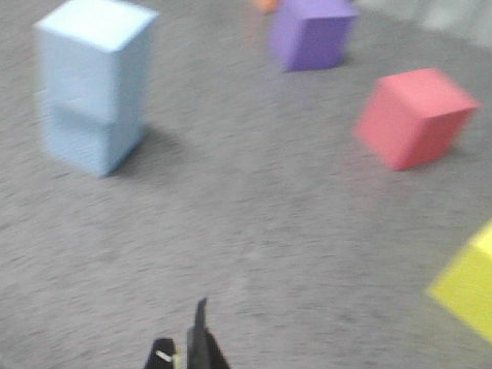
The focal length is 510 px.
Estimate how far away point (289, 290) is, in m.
0.369
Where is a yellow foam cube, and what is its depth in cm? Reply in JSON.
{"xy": [471, 288], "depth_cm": 35.3}
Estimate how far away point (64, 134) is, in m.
0.408
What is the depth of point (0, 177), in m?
0.412
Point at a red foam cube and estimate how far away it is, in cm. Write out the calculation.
Location: (417, 113)
Edge pixels: (373, 90), (450, 144)
Apparent span = sqrt((450 - 373)**2 + (144 - 90)**2) = 94 px
Actual span ~ 8.7 cm
Depth = focal length * actual span / apparent span = 510 * 8.7 / 94 = 47.2 cm
